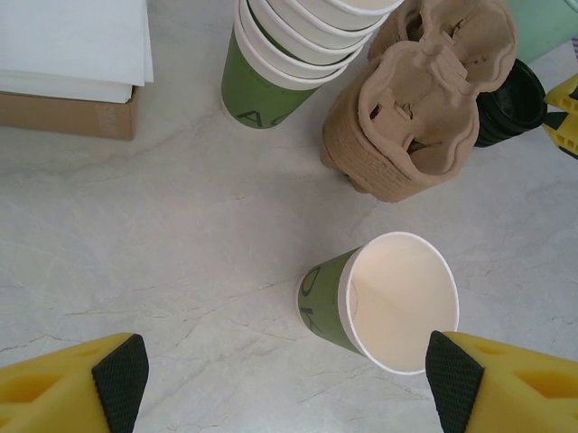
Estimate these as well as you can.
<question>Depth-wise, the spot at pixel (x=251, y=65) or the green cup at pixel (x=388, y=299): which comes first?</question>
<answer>spot at pixel (x=251, y=65)</answer>
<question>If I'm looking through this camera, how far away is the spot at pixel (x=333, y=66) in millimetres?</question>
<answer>220</answer>
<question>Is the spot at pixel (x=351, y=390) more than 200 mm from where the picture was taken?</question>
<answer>Yes</answer>
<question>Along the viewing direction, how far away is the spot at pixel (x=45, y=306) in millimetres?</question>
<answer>242</answer>
